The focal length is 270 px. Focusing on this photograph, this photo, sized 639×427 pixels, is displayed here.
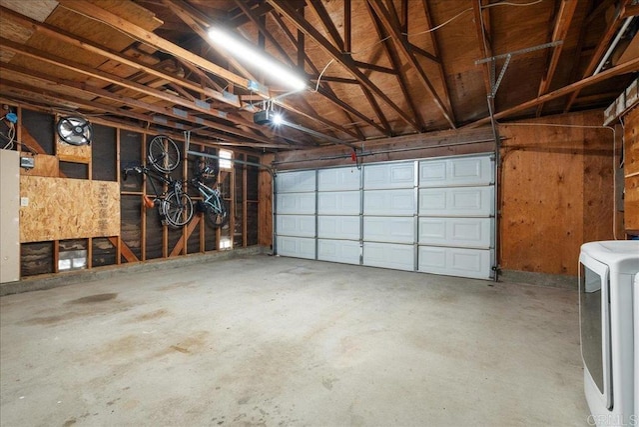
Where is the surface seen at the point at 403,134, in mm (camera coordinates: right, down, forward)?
(1962, -1834, 6309)

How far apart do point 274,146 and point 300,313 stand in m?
4.72

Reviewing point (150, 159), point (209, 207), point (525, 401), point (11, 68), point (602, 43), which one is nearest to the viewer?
point (525, 401)

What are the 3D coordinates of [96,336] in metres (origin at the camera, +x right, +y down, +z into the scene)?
(-2.29, 1.26, 2.78)

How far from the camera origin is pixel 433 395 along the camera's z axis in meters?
1.91

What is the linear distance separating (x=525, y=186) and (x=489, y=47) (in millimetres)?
2841

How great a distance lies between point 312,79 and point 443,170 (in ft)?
11.4

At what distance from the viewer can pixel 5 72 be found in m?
3.52

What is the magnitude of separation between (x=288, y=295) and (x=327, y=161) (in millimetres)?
4163

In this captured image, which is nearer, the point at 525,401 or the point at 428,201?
the point at 525,401

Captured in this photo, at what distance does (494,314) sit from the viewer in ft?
11.2

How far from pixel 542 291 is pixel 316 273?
3949 millimetres

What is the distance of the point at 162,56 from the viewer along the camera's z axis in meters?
3.53

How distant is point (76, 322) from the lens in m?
3.14

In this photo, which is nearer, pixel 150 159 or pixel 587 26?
pixel 587 26

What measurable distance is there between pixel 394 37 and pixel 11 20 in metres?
3.62

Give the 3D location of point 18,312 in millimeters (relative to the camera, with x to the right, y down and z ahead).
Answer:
(-3836, 1259, 3457)

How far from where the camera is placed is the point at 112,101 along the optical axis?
4602mm

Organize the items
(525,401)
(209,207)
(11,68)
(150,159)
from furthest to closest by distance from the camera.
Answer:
(209,207) → (150,159) → (11,68) → (525,401)

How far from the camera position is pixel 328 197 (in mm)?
7172

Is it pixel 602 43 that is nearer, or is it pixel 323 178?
pixel 602 43

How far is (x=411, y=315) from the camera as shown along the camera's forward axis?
3383 mm

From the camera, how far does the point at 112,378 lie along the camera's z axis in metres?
2.09
